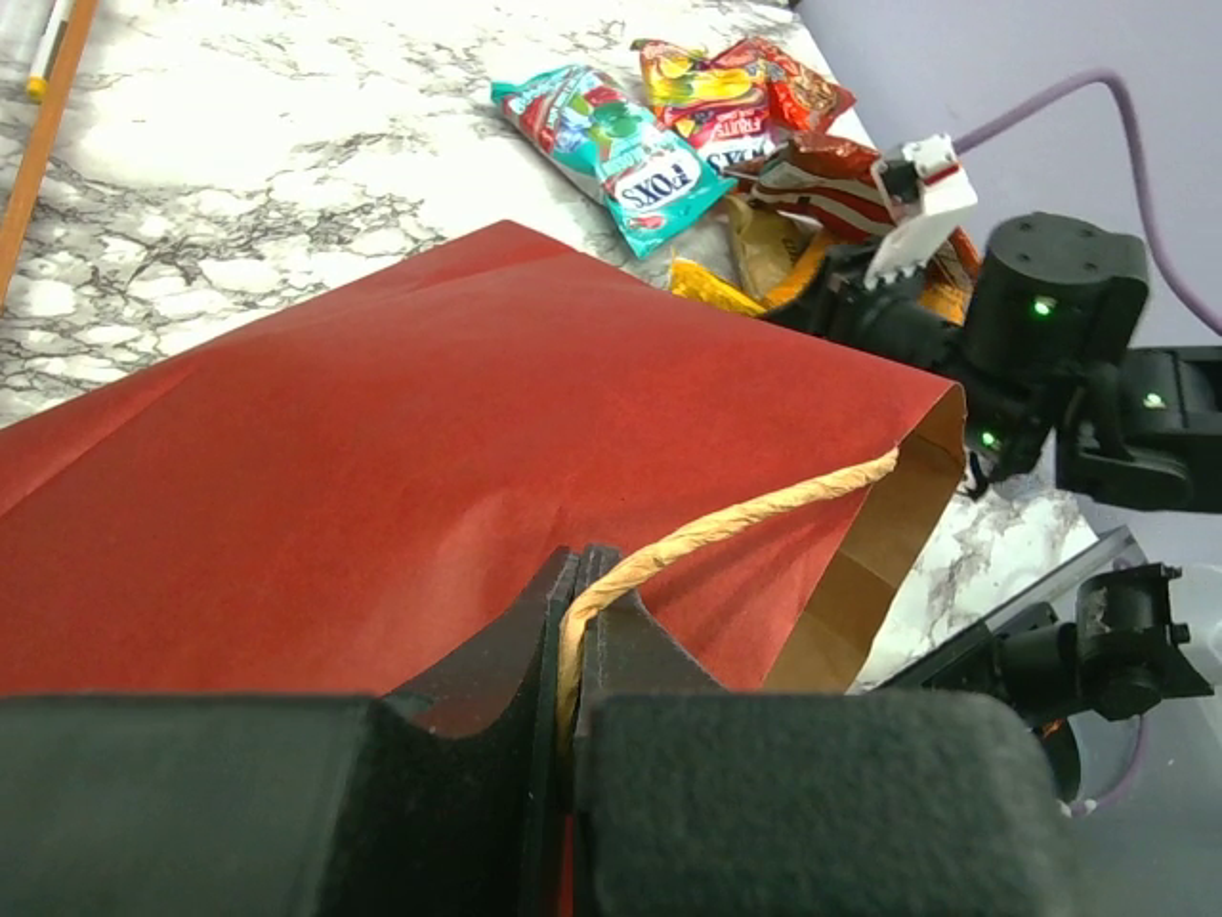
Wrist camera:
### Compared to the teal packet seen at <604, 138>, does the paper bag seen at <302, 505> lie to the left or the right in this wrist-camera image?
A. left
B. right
A

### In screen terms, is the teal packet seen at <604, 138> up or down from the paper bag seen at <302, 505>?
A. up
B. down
A

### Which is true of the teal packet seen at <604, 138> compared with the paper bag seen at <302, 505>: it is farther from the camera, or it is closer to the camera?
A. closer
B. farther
B

